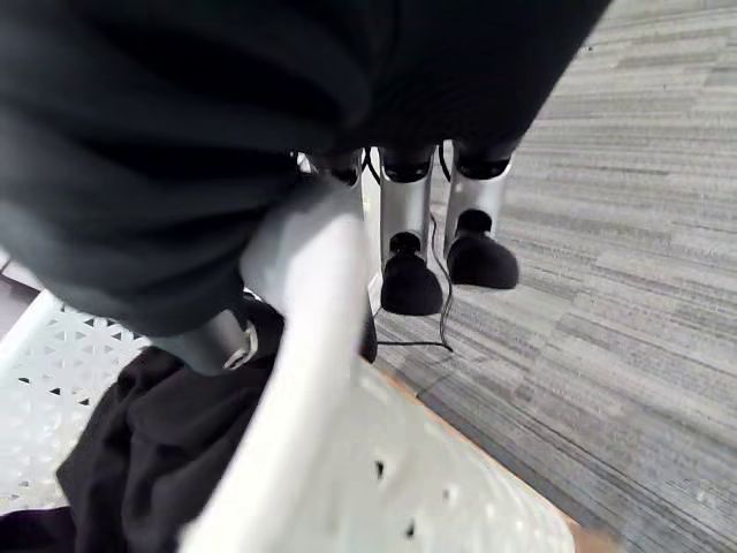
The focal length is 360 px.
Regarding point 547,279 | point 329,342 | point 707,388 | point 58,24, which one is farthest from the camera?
point 547,279

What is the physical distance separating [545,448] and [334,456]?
566 millimetres

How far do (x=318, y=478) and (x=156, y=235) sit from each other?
51mm

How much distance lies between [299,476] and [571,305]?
0.66 meters

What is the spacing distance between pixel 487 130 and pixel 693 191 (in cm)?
73.1

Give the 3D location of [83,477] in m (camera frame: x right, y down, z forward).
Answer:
(-0.114, 0.078, 0.155)

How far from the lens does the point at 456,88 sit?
0.07 meters

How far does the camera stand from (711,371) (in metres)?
0.46

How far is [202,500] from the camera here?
11.4 centimetres

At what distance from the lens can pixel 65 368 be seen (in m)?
0.26

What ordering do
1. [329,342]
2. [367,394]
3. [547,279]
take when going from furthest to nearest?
[547,279], [367,394], [329,342]

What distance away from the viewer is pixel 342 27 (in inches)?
1.88

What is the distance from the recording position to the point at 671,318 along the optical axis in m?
0.51

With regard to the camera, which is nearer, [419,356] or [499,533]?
[499,533]

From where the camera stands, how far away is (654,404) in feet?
1.57

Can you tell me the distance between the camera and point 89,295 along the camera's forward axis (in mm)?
60

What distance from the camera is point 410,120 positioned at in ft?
0.23

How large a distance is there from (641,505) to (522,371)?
21.6 centimetres

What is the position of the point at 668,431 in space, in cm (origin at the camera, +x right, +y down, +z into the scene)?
(40.1, 17.4, 45.8)

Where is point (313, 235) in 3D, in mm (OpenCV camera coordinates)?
(-7, -11, 68)

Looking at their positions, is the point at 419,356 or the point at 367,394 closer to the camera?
the point at 367,394

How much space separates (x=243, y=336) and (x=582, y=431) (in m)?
0.57

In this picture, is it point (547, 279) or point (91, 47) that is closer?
point (91, 47)
